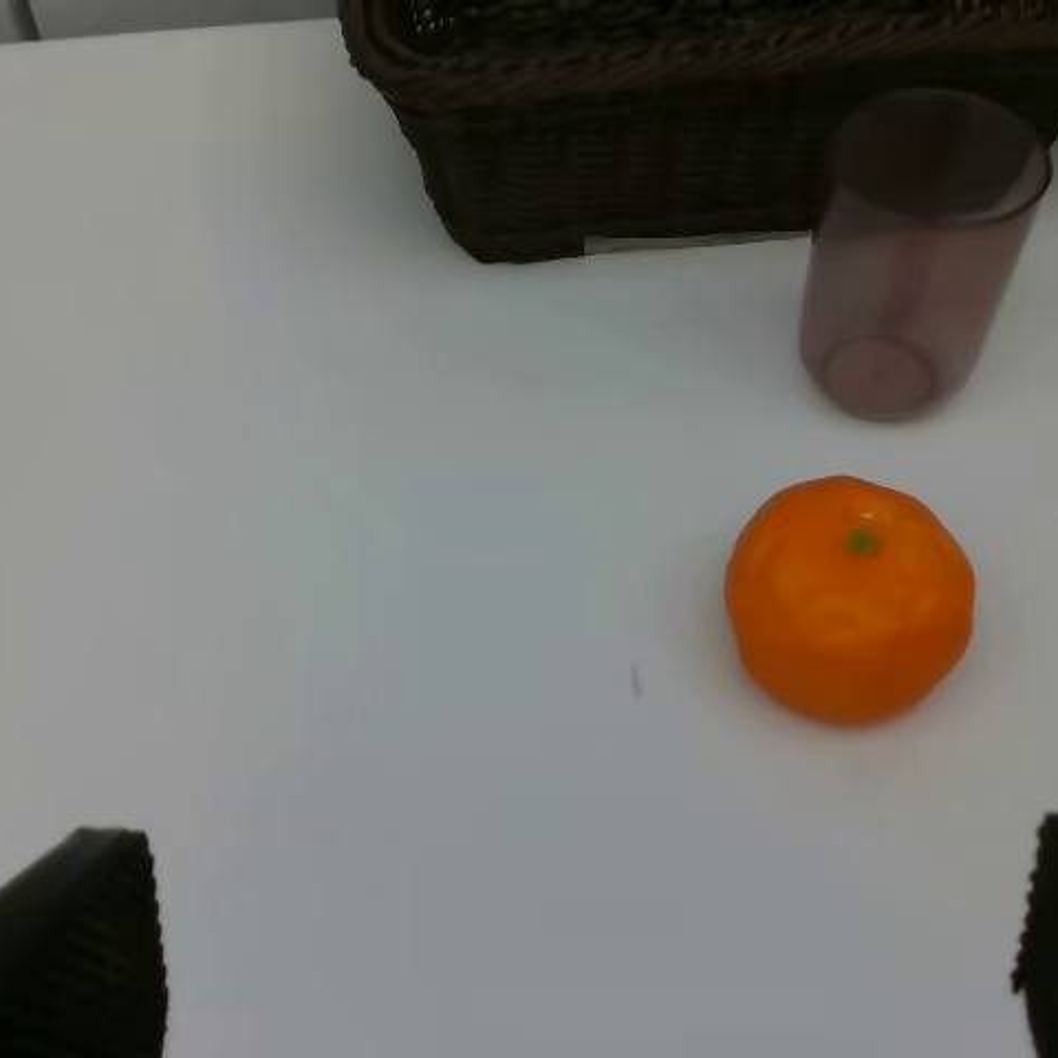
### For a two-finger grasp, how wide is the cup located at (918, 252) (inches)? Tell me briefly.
Roughly 2.6 inches.

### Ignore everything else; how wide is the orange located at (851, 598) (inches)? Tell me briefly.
I'd put it at 2.9 inches.

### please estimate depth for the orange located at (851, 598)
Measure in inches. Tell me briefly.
15.4 inches from the camera.

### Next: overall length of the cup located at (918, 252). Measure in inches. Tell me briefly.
4.5 inches or so.

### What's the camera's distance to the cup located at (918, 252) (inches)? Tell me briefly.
Around 16.9 inches.

